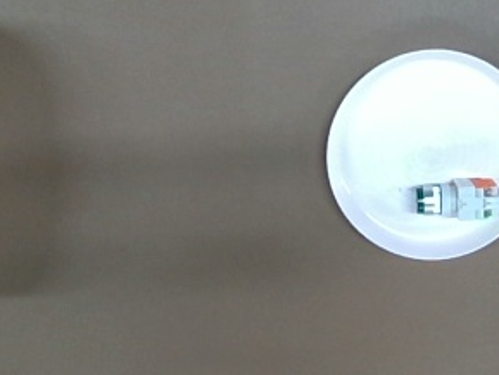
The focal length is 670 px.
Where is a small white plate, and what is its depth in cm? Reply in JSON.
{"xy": [435, 116], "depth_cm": 58.9}
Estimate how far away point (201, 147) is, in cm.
60.6
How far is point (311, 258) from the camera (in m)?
0.620
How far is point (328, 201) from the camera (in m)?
0.610
